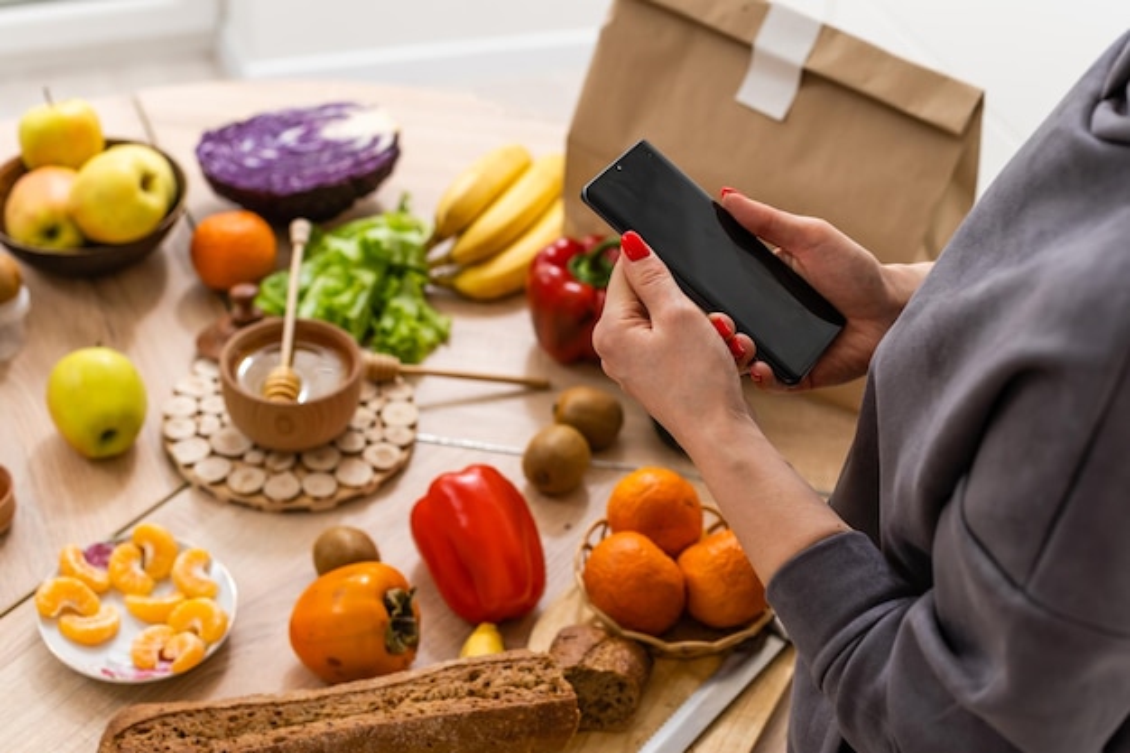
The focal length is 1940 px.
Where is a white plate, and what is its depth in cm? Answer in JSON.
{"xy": [120, 647], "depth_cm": 130.8}
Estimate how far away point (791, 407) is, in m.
1.58
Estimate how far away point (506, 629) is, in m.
1.36
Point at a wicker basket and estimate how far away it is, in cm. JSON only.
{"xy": [686, 625], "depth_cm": 134.1}
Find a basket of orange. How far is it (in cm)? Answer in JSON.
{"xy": [668, 569], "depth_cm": 131.2}
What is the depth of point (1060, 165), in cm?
95.5
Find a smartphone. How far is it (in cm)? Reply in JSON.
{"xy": [715, 259], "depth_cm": 120.2}
